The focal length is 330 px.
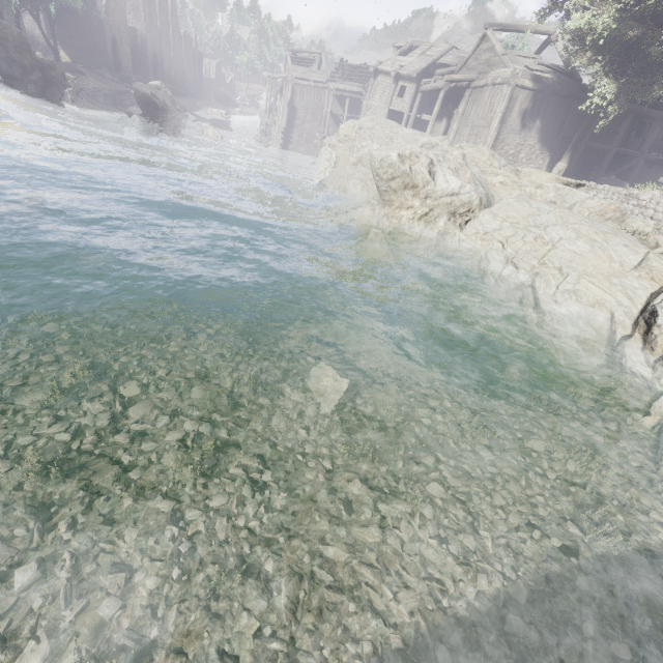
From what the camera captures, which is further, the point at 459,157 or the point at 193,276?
the point at 459,157

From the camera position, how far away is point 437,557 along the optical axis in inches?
128

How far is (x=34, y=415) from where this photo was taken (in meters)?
3.90

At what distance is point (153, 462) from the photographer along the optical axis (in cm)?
364

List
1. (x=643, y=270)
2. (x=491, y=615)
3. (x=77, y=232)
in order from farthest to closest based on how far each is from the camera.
(x=77, y=232) > (x=643, y=270) > (x=491, y=615)

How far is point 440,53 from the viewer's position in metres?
31.2

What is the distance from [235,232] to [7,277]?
5.92 metres

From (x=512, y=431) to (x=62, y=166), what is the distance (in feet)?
54.6

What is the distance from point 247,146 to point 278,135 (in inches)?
492

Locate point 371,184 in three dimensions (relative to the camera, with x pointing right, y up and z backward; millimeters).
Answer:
(1656, 6087, -13766)

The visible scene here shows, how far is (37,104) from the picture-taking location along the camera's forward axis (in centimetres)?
2036

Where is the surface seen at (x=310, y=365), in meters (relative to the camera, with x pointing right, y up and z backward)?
(-0.35, -0.56, -5.47)

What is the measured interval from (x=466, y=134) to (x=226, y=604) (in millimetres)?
29718

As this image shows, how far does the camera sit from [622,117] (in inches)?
899

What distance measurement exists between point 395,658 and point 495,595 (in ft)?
3.71

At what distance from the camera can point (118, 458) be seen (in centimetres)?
362

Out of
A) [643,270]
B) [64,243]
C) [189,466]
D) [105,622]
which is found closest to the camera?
[105,622]

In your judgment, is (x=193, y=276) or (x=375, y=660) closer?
(x=375, y=660)

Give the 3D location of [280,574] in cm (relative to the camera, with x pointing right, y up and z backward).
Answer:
(-46, -216, -295)

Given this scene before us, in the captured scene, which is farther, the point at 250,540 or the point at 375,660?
the point at 250,540

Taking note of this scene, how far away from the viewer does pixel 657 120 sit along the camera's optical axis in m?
21.2

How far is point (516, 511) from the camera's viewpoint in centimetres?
381

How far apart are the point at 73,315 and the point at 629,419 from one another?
912 cm
